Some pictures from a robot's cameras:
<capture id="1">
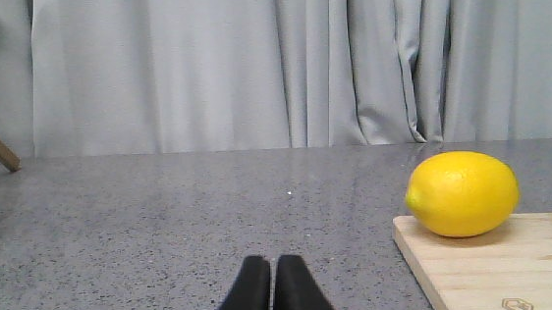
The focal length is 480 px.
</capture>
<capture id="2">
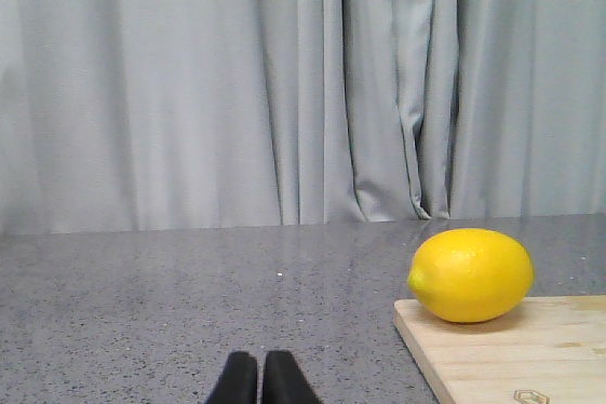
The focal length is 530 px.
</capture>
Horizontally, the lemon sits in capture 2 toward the right.
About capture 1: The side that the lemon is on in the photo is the right.
